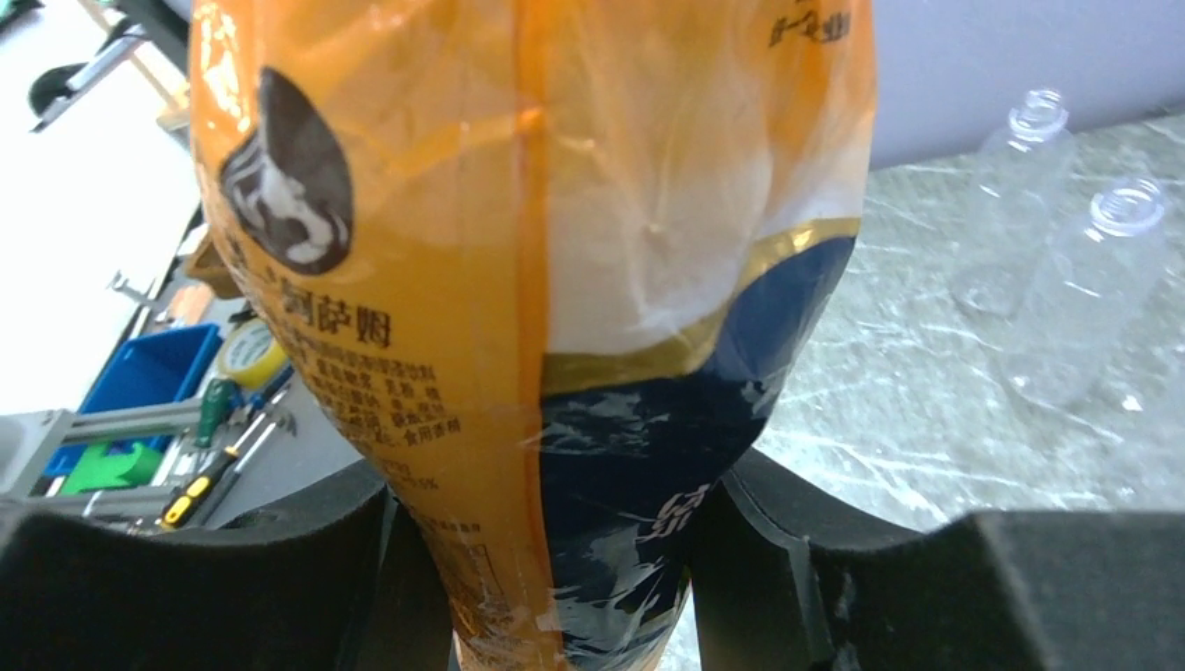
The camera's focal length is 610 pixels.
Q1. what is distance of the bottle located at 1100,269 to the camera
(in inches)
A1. 14.7

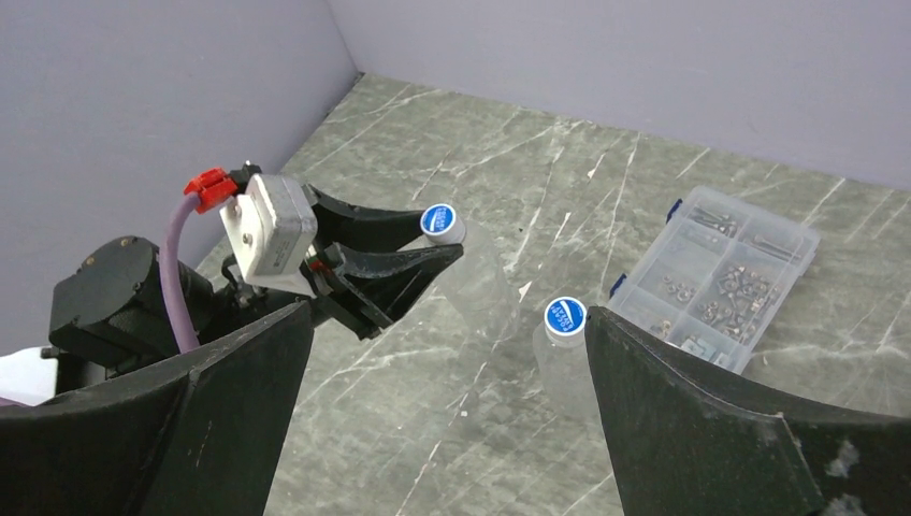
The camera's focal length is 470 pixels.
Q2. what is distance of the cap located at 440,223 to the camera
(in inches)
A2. 14.2

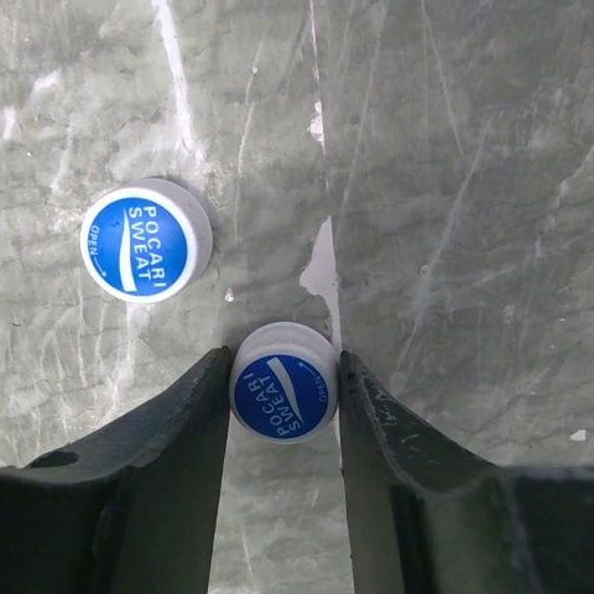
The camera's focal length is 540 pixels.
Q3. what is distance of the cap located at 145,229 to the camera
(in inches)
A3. 5.0

